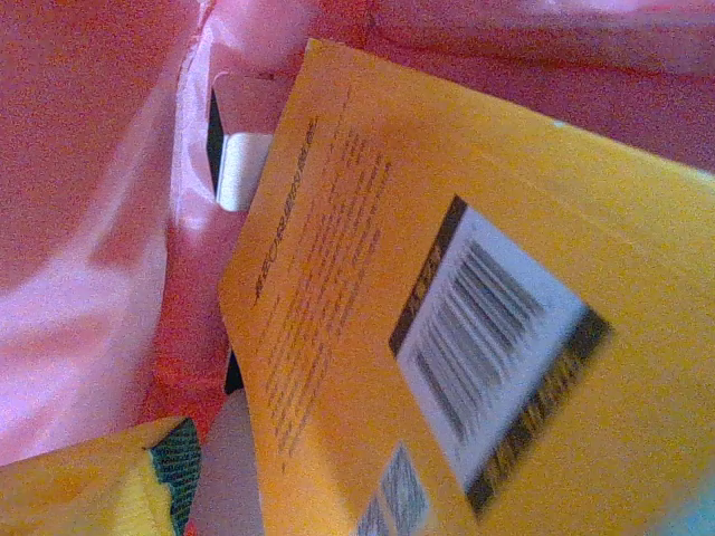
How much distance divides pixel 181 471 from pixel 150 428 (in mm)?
11

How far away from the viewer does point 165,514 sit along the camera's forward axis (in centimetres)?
8.0

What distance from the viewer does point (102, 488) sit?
0.064 meters

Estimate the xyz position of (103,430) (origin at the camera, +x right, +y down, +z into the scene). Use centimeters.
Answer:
(-14.5, 9.0, 24.9)

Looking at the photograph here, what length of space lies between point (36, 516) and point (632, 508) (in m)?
0.080

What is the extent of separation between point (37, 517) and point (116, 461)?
13 mm

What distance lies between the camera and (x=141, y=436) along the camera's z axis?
81 mm

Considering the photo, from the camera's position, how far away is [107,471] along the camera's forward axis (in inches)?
2.69

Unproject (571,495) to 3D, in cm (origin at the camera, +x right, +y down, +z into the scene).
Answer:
(3.1, 3.3, 6.4)

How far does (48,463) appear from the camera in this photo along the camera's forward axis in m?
0.071

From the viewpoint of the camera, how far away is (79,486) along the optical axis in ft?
0.236

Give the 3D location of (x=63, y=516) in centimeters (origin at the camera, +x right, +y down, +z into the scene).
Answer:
(-3.9, 3.2, 5.8)

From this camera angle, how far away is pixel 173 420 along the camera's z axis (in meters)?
0.087

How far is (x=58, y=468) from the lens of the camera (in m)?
0.071

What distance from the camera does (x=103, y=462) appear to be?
0.072 m
